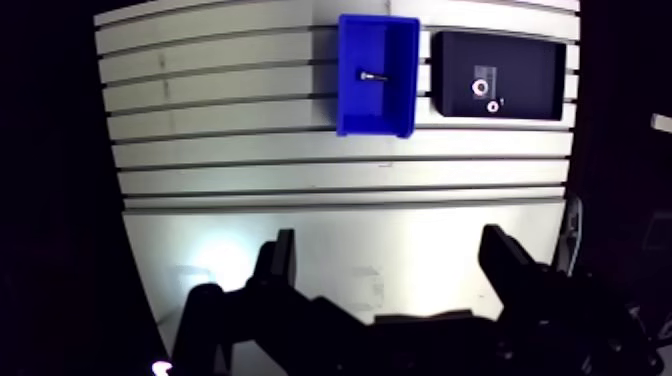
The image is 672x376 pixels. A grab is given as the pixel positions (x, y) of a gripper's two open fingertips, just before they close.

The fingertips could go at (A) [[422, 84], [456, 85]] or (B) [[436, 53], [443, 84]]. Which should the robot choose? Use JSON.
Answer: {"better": "A", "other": "too_narrow"}

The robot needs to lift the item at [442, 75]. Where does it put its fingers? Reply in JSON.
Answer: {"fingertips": [[425, 68], [453, 72]]}

